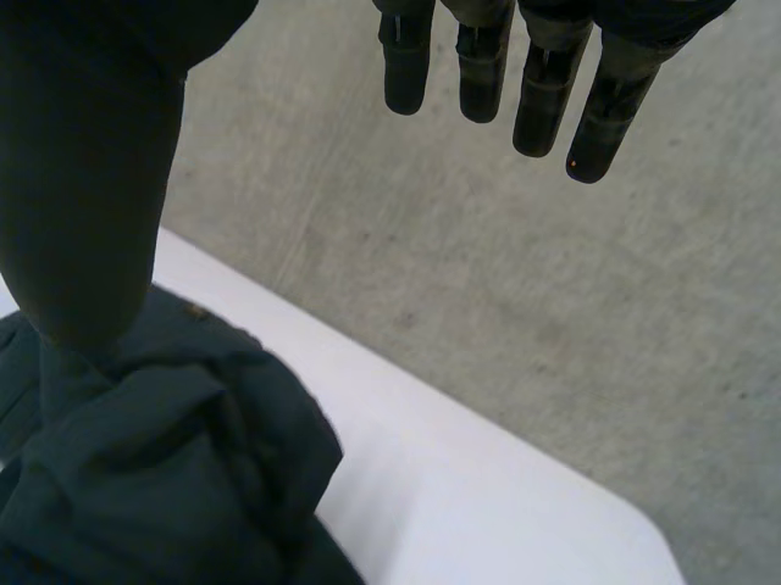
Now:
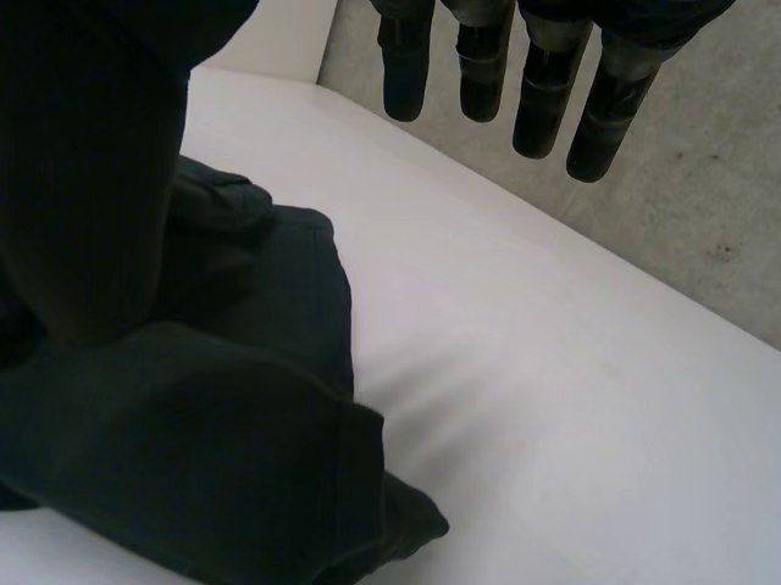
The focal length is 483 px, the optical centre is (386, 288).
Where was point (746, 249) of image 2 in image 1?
[422, 315]
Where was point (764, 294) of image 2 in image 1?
[438, 353]
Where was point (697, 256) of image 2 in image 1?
[388, 323]
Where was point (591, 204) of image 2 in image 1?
[300, 277]
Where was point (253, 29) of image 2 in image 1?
out of view
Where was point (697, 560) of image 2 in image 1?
out of view
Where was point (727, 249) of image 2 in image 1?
[409, 316]
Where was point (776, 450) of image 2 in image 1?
[416, 511]
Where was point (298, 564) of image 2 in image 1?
out of view
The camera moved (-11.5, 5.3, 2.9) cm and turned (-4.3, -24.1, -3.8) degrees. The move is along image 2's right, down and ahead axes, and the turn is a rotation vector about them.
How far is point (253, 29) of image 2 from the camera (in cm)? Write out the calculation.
In image 1: out of view, so can't triangulate
Depth by eye ≈ 81.4 cm
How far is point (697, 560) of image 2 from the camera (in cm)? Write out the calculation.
In image 1: out of view, so can't triangulate
Depth by eye ≈ 25.3 cm
